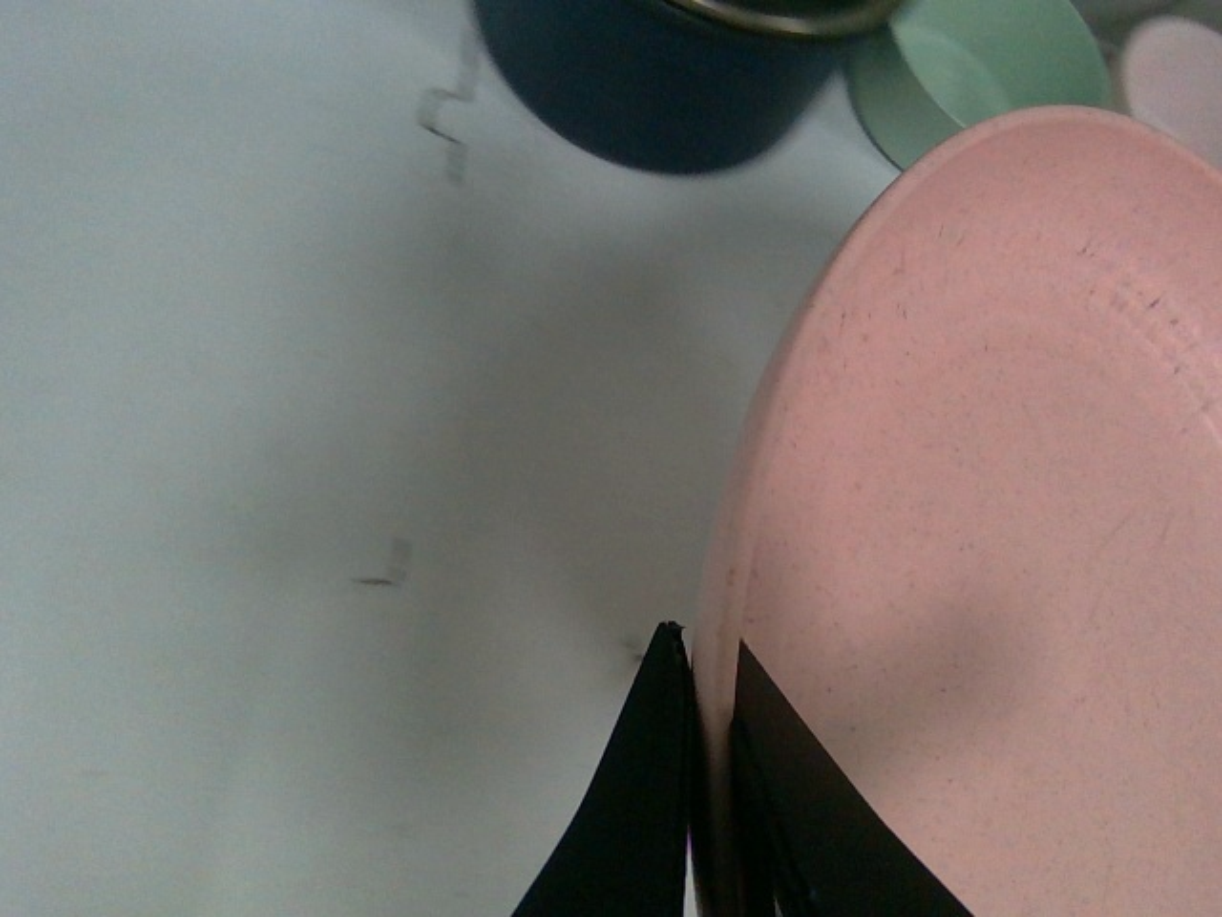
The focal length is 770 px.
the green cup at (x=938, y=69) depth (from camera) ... 15.1 inches
